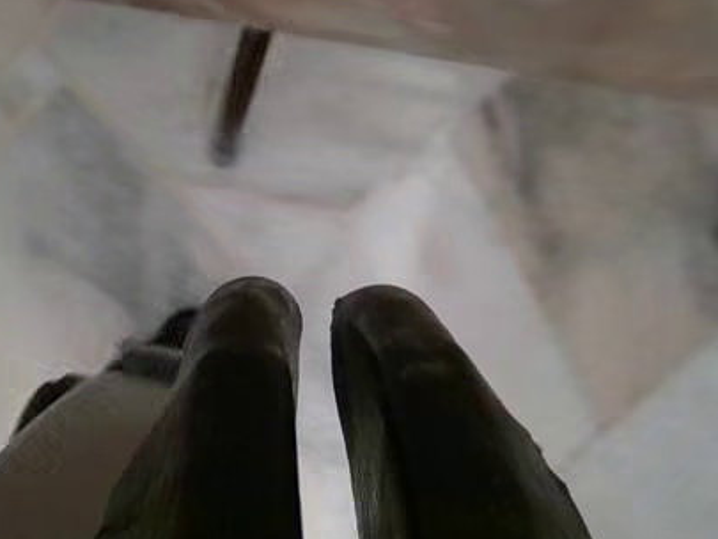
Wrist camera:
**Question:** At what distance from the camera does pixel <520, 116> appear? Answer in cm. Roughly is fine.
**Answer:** 66

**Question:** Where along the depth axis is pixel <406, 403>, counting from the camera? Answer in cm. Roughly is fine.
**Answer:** 7

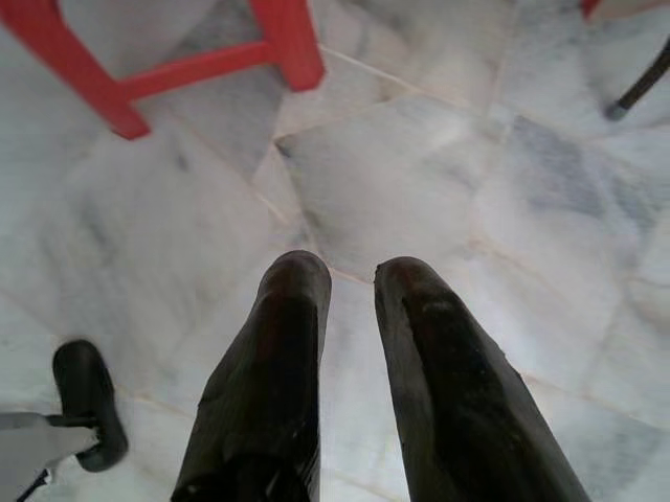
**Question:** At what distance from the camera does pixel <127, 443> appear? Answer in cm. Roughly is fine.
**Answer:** 64

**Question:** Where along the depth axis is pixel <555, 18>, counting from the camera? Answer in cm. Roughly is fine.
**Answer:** 66

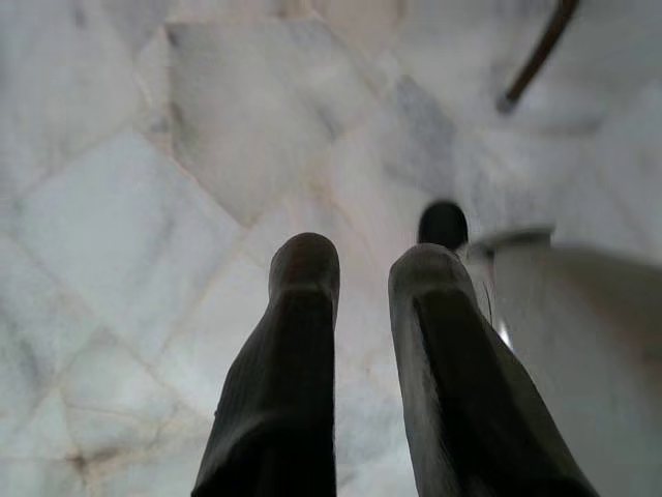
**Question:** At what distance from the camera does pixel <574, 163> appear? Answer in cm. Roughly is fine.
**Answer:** 59

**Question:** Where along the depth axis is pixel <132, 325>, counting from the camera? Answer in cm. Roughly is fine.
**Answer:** 68

